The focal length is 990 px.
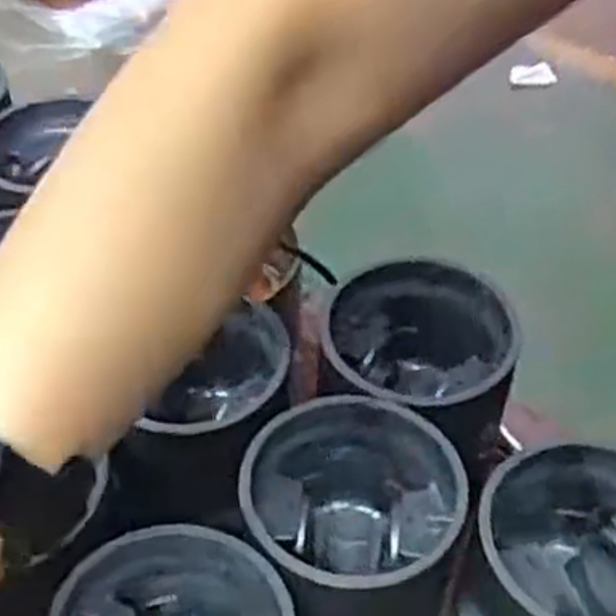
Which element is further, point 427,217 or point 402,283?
point 427,217

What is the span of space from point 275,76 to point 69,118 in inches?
13.80

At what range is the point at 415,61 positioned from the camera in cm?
29.2

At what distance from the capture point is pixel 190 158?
0.950ft

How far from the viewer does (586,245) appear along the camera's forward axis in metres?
0.679

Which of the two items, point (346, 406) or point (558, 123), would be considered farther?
point (558, 123)

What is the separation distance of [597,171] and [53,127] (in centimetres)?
33.6

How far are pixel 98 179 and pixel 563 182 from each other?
0.412m

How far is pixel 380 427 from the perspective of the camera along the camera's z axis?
1.464 feet

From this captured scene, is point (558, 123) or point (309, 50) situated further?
point (558, 123)

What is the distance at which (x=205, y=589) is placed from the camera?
15.90 inches

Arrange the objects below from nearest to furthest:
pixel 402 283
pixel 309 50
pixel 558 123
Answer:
pixel 309 50
pixel 402 283
pixel 558 123

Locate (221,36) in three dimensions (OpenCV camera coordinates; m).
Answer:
(-0.025, -0.077, 0.285)

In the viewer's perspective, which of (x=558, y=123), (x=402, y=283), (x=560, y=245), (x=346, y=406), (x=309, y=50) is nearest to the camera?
(x=309, y=50)

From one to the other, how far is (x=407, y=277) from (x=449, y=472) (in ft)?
0.360

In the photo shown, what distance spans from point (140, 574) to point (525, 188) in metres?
0.364

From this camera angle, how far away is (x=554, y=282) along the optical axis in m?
0.692

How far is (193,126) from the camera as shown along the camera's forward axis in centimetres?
28.6

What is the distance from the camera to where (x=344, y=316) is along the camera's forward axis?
484mm

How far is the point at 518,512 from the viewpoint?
0.442 m

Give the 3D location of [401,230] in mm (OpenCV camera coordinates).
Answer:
(59, -49, 638)

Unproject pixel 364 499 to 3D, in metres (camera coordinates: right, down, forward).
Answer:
(0.026, 0.090, 0.465)
